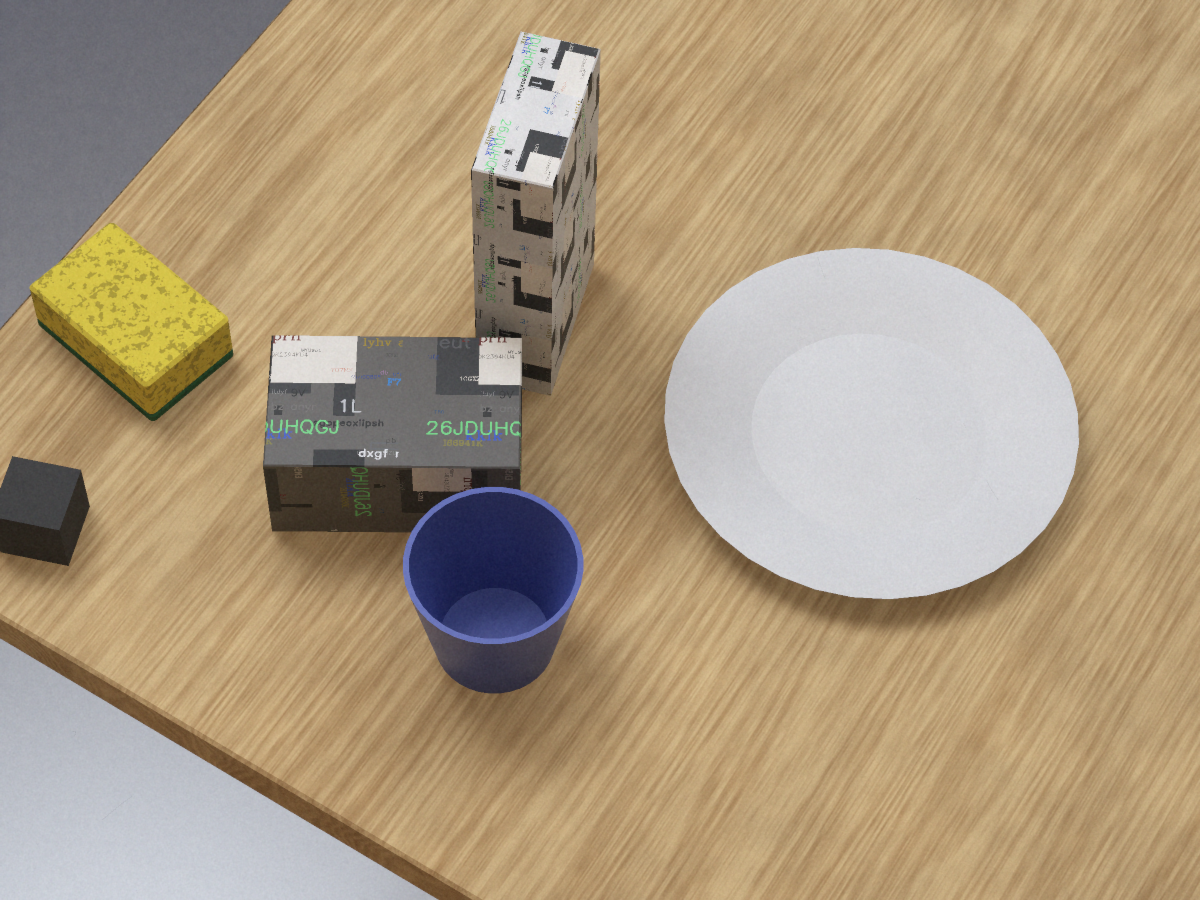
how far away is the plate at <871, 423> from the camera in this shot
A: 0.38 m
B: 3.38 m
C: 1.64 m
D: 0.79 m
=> C
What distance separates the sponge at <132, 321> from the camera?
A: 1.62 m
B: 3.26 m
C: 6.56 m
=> A
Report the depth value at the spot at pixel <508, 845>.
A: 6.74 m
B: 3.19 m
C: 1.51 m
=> C
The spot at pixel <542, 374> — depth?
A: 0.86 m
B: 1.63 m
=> B
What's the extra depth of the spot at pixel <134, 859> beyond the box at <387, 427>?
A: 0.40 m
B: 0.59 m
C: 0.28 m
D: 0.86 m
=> D
